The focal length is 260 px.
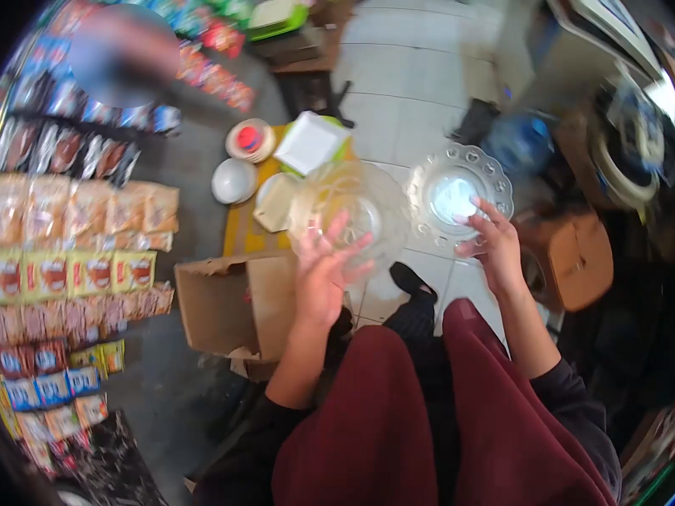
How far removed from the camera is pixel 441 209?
0.329 metres

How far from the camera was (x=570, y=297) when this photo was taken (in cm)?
62.2

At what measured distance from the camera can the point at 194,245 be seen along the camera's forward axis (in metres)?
0.912

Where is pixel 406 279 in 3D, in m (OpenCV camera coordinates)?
(0.334, 0.128, 1.233)

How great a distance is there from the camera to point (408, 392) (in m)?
0.238

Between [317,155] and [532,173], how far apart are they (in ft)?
3.056

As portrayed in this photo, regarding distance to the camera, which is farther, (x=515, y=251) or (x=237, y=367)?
(x=237, y=367)

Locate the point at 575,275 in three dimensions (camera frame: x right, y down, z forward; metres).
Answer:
(0.805, 0.070, 0.602)

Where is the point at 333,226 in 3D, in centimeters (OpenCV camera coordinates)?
(-0.5, -3.5, 33.8)

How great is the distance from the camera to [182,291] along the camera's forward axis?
2.017ft

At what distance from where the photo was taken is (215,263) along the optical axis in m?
0.565

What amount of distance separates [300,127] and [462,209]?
2.319ft

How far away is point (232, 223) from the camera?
1.012 meters

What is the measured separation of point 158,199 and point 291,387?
523mm

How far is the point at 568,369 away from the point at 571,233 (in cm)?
59.1

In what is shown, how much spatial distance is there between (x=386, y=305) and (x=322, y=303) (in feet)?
3.326

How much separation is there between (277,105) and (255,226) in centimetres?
61.5

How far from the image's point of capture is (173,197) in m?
0.554

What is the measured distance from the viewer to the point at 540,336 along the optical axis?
24.2 cm
